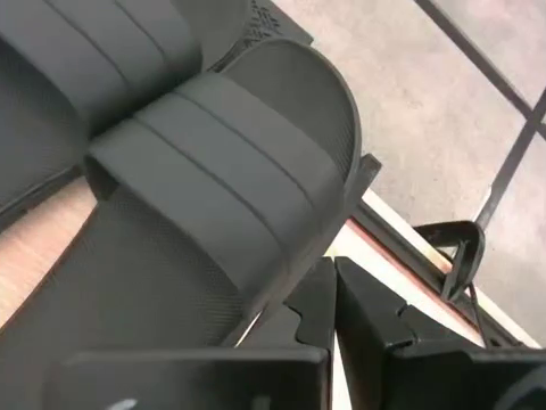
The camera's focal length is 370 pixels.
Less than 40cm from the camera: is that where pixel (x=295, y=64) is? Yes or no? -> Yes.
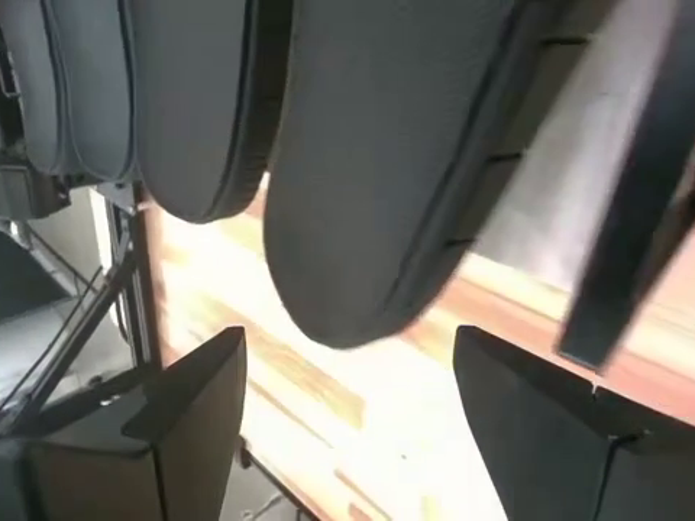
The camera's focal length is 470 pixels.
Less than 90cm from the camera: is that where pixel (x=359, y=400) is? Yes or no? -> Yes.
